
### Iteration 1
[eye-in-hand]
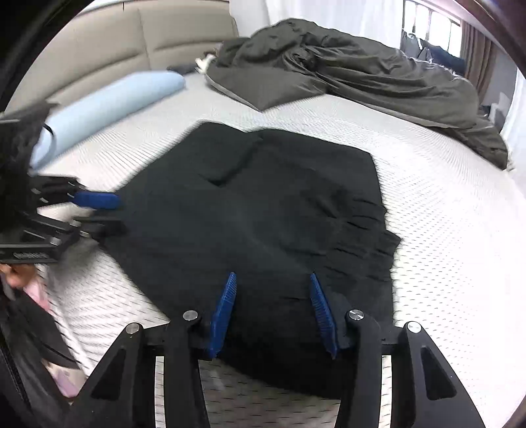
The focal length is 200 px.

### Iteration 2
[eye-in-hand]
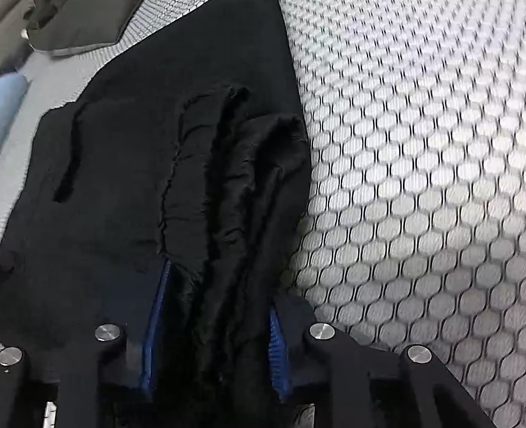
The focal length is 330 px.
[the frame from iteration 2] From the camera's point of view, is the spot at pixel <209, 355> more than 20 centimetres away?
No
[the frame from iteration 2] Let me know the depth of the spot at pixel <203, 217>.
Around 13.5 centimetres
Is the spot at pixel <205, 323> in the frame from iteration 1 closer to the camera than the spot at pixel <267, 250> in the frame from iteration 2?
Yes
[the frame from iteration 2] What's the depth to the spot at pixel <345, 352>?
Around 7.9 centimetres
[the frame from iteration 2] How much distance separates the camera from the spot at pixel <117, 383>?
Around 6.6 centimetres
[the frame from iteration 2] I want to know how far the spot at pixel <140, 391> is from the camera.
Around 6.6 centimetres
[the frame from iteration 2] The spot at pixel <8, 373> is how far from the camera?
Around 5.6 centimetres
